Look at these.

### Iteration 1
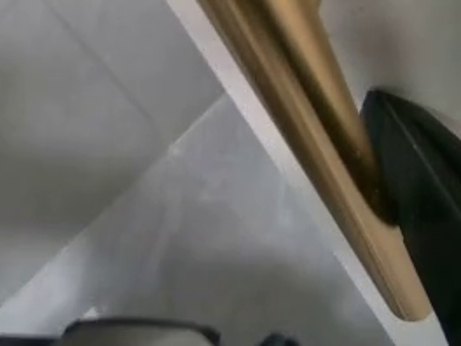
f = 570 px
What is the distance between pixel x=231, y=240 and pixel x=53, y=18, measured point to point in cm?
40.4 cm

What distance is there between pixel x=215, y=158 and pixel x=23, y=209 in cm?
31.1 cm

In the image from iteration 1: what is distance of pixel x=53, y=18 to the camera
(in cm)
65.7 cm


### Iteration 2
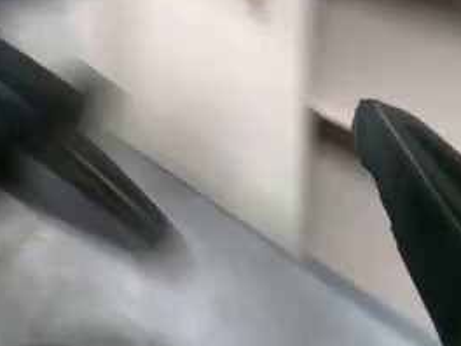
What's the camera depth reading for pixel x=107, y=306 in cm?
99.0 cm


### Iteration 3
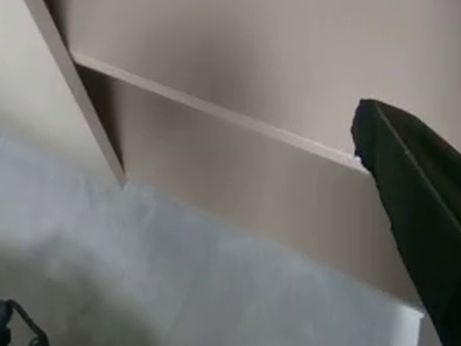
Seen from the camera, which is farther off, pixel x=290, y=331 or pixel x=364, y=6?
pixel x=290, y=331

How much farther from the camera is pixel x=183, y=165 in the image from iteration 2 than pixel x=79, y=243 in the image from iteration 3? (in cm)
15.9 cm


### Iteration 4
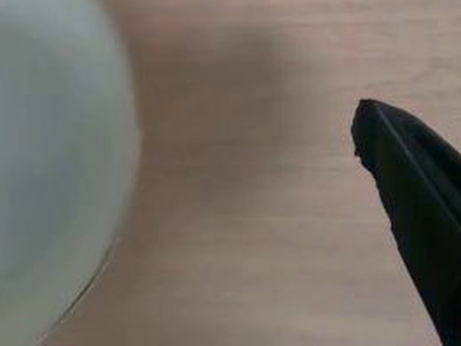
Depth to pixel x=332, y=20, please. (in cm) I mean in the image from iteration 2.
77.3 cm


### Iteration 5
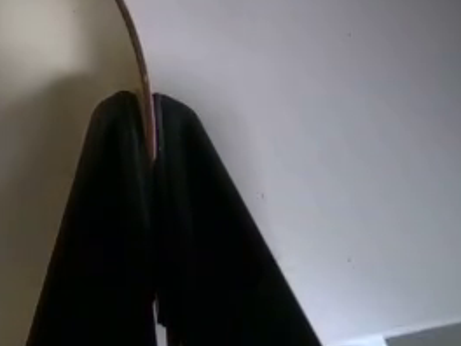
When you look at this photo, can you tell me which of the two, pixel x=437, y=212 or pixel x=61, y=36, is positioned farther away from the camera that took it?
pixel x=437, y=212

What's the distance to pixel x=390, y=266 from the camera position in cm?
16.5 cm


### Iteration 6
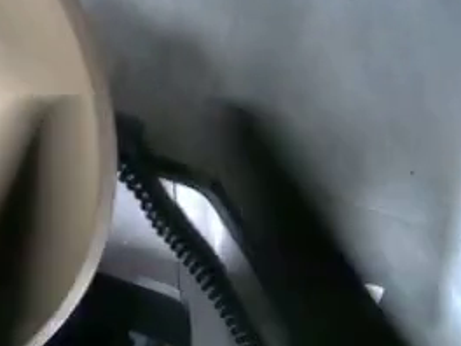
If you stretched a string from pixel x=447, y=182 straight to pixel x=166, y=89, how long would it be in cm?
33.1 cm

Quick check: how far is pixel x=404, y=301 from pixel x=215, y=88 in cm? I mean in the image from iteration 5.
7.5 cm

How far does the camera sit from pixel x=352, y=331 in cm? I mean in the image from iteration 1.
74.6 cm

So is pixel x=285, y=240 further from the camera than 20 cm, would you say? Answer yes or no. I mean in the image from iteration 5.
no

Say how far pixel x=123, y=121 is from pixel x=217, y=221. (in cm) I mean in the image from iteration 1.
20.4 cm

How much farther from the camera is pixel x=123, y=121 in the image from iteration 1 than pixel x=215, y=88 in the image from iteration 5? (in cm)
67.3 cm

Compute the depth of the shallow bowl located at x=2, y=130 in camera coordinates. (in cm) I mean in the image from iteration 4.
19.0 cm

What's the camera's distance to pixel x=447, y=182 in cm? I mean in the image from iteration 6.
70.6 cm

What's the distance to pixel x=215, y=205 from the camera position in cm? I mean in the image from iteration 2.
109.3 cm

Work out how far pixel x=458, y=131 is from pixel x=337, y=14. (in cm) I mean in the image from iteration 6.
18.2 cm

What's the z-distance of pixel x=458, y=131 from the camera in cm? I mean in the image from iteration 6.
69.0 cm

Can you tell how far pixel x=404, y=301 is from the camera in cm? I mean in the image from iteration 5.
16.6 cm

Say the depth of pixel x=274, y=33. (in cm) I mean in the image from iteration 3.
51.2 cm

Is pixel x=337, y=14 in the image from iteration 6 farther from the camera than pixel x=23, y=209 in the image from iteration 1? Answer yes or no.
no

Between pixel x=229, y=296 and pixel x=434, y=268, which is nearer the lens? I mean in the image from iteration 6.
pixel x=229, y=296

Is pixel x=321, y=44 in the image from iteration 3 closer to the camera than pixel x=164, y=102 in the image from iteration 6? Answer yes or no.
yes

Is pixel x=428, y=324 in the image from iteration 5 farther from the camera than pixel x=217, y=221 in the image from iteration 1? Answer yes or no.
no

